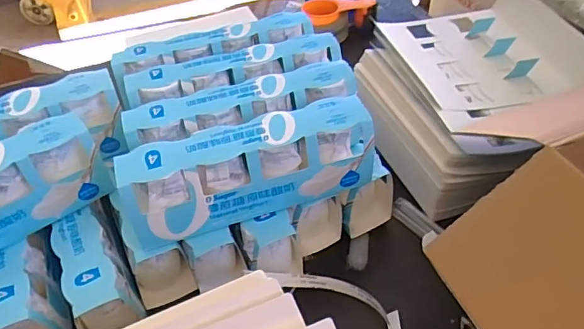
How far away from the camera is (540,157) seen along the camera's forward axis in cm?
45.6

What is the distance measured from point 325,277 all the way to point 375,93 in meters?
0.29

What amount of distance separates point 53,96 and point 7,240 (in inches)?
6.60

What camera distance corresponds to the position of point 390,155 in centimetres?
72.1

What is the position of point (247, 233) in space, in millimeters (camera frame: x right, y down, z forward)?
(-49, 76, 550)

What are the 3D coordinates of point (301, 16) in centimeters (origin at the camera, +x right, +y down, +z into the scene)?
(1.3, -20.1, 67.5)

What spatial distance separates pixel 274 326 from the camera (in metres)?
0.44

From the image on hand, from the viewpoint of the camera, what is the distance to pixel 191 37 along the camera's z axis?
65.0 cm

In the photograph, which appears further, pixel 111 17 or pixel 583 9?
pixel 111 17

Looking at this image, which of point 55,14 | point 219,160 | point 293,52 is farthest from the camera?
point 55,14

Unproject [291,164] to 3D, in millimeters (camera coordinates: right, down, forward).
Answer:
(0, 0, 529)

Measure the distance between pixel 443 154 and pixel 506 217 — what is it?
0.17m

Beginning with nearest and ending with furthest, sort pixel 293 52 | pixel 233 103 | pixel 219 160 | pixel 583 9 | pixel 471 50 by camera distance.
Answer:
pixel 219 160, pixel 233 103, pixel 293 52, pixel 471 50, pixel 583 9

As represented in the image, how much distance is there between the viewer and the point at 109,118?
603mm

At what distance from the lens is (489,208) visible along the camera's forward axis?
471 mm

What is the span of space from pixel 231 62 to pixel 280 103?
0.301 ft

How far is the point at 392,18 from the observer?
106.2 centimetres

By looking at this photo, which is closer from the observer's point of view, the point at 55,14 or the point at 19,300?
the point at 19,300

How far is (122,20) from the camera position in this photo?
2415 mm

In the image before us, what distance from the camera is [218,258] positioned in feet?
1.88

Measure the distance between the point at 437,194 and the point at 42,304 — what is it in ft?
1.57

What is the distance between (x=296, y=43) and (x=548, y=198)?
1.144 ft

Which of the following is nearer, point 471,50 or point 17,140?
point 17,140
